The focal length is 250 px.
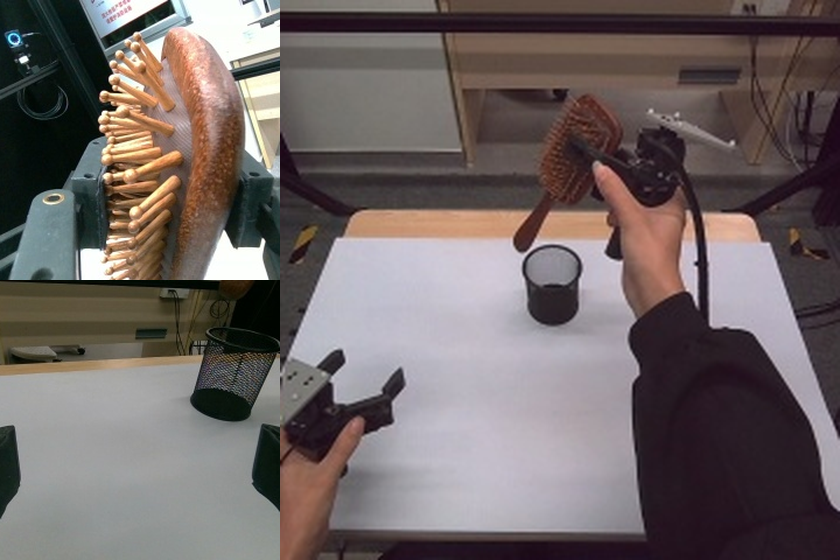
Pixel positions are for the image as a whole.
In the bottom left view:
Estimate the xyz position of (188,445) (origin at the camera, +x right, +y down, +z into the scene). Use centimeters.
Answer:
(5.3, 2.8, 29.1)

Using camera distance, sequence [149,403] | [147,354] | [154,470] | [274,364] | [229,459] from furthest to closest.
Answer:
[147,354], [274,364], [149,403], [229,459], [154,470]

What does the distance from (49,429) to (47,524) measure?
0.395 feet

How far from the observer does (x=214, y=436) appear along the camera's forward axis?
31.2 cm

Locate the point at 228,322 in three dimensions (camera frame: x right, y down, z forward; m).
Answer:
(0.564, -0.633, 1.720)

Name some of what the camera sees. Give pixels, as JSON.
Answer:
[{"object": "mesh cup", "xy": [235, 372]}]

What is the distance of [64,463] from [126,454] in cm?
6.4

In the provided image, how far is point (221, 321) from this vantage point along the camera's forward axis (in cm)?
170.0

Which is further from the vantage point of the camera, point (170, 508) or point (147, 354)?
point (147, 354)

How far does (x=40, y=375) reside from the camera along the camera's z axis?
390mm

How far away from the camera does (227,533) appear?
204 millimetres

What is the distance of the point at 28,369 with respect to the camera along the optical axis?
45.0 centimetres

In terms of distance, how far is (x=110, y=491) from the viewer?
8.64 inches

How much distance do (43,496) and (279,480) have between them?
17.6 cm

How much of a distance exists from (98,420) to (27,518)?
14.9 centimetres

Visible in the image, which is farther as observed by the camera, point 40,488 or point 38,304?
point 38,304

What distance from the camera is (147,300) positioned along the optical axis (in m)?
1.45

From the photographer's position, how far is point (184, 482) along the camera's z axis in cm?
24.2
